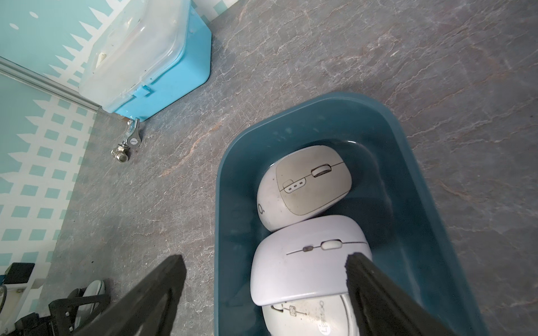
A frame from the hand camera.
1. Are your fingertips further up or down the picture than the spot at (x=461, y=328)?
The fingertips are further up in the picture.
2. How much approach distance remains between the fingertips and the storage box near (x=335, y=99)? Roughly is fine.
Around 97 mm to go.
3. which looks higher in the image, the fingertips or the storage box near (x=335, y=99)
The storage box near (x=335, y=99) is higher in the image.
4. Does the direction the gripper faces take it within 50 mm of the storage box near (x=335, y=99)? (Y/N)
N
